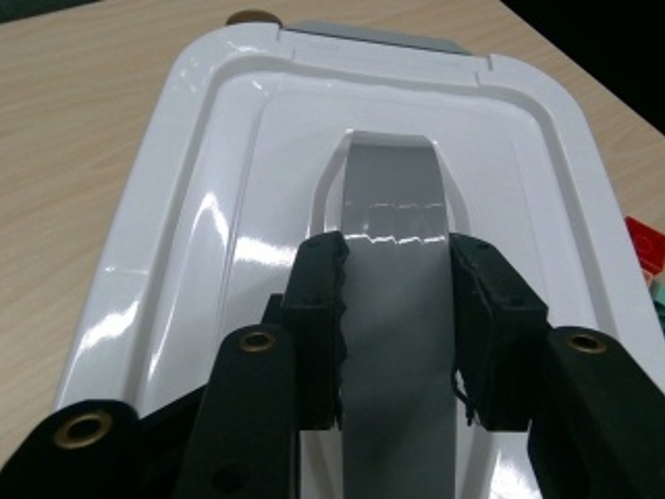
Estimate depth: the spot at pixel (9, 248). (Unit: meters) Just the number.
0.275
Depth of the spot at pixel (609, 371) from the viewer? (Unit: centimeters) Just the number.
6.2
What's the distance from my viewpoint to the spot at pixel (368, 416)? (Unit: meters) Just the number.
0.096
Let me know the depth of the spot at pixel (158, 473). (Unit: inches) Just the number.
2.5
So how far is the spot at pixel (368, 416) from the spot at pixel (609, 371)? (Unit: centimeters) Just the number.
5.0
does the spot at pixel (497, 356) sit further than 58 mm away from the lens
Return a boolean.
True
